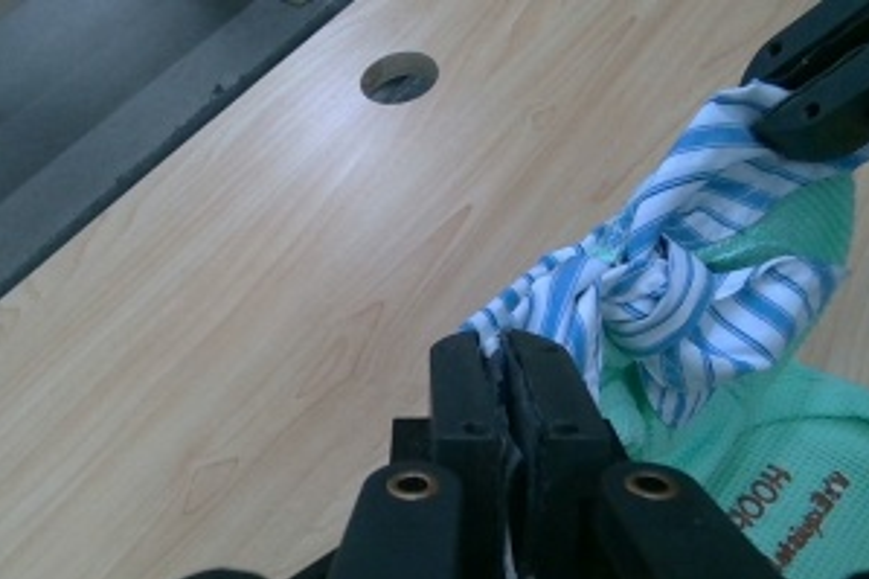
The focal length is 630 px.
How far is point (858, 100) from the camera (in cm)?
12.3
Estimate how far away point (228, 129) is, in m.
0.388
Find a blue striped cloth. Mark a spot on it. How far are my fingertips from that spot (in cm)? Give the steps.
Where the fingertips would meet: pixel (481, 391), depth ≈ 11.4 cm
Blue striped cloth: pixel (620, 292), depth ≈ 11.7 cm
Ahead = object depth − fingertip depth = 11.7 − 11.4 = 0.3 cm
Right of the fingertips ≈ 2.6 cm
Down from the fingertips ≈ -1.8 cm
Total distance = √(ahead² + right² + down²) = √(0.3² + 2.6² + (-1.8)²) = 3.2 cm
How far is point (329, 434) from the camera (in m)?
0.277
